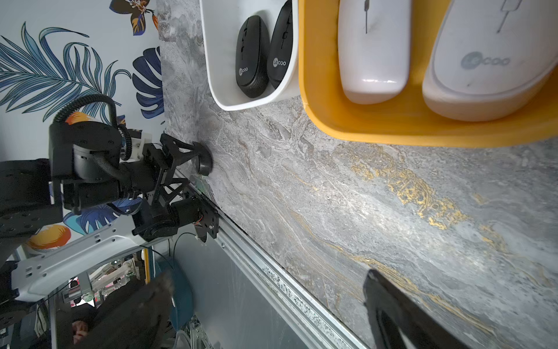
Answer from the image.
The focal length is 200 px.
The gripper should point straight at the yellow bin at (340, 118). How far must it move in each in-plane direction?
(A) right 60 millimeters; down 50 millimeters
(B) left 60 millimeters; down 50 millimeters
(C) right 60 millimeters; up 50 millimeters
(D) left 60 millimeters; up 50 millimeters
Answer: C
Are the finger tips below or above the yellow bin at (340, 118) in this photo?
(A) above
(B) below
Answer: B
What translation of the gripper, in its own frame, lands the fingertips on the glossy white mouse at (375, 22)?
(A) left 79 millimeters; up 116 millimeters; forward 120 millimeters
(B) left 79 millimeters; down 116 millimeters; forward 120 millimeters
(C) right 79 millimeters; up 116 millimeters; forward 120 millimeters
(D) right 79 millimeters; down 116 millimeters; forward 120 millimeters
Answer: C
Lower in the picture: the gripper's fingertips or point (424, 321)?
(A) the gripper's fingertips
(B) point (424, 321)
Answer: B
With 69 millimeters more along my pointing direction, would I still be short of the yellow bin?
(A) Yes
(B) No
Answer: A
